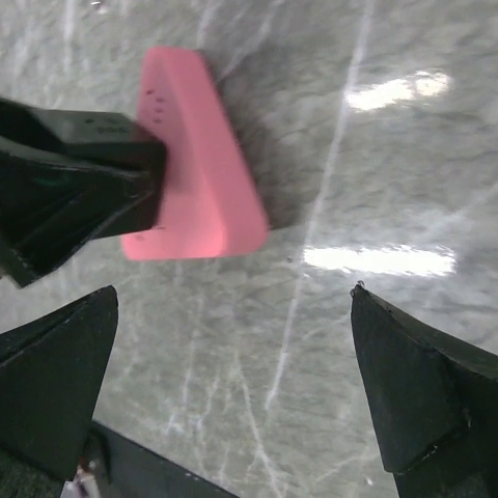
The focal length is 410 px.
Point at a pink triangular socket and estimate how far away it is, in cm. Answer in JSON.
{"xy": [212, 217], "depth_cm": 21.6}
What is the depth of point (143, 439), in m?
0.438
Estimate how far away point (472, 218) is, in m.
0.187
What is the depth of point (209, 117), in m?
0.226
